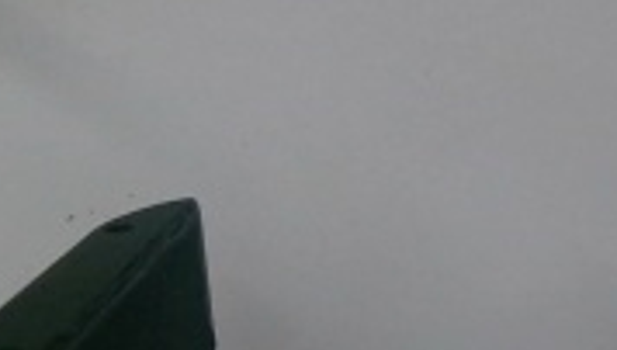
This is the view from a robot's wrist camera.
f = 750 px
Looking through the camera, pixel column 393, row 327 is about 13.8 cm away.
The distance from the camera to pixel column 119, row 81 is 17.2 cm.
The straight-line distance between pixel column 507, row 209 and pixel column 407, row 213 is 2.2 cm.
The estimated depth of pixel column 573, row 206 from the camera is 15.8 cm.
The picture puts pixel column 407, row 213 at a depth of 15.4 cm.
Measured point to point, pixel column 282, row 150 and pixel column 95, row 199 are 3.7 cm apart.
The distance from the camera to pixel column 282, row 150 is 16.3 cm.
